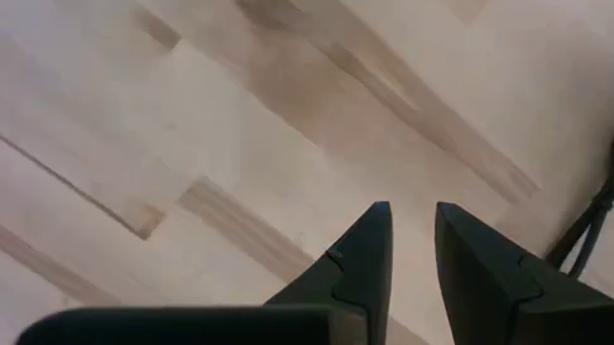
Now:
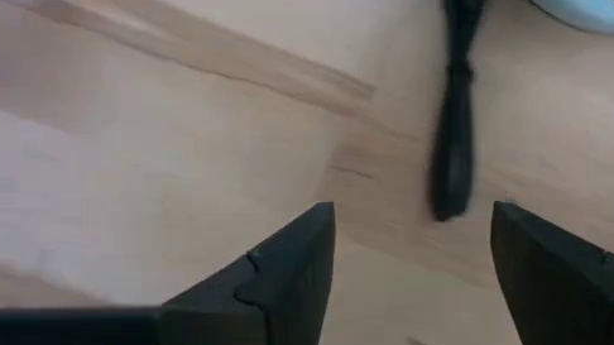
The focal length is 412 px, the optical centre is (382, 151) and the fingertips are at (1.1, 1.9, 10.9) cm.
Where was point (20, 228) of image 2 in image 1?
[291, 214]
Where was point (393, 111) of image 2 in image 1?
[543, 210]
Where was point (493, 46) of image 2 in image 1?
out of view
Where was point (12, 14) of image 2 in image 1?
[313, 55]
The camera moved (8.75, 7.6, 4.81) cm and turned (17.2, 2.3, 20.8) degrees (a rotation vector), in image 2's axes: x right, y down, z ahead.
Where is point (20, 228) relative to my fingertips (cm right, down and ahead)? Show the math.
In image 1: (291, 214)
Lens distortion: small
With the camera's turn undone = (291, 214) rotated by (-17.2, -2.3, -20.8) degrees = (319, 386)
Disparity in x = 319 − 20 = 299 px
Pixels from centre = 319 − 382 = -63 px
Depth = (focal length × move right − pixels from centre × move ahead) ÷ disparity = (412 × 8.75 − (-63) × 4.81) ÷ 299 = (3605 − (-303.03)) ÷ 299 = 3908.03 ÷ 299 = 13.1 cm
Right of the camera ≈ -11.7 cm
Down from the camera ≈ 2.5 cm
Offset = (right, down, depth) − fingertips = (-11.7, 2.5, 13.1) − (1.1, 1.9, 10.9) = (-12.8, 0.6, 2.2) cm
Between the fingers? no
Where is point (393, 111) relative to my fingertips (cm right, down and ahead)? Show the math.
In image 1: (543, 210)
Lens distortion: small
With the camera's turn undone = (543, 210) rotated by (-17.2, -2.3, -20.8) degrees = (569, 277)
Disparity in x = 569 − 393 = 176 px
Pixels from centre = 569 − 382 = 187 px
Depth = (focal length × move right − pixels from centre × move ahead) ÷ disparity = (412 × 8.75 − 187 × 4.81) ÷ 176 = (3605 − 899.47) ÷ 176 = 2705.53 ÷ 176 = 15.4 cm
Right of the camera = (x − centre x) × depth ÷ focal length = (393 − 382) × 15.4 ÷ 412 = 0.4 cm
Down from the camera = (y − centre y) × depth ÷ focal length = (111 − 151) × 15.4 ÷ 412 = -1.5 cm
Offset = (right, down, depth) − fingertips = (0.4, -1.5, 15.4) − (1.1, 1.9, 10.9) = (-0.7, -3.4, 4.5) cm
Between the fingers? no
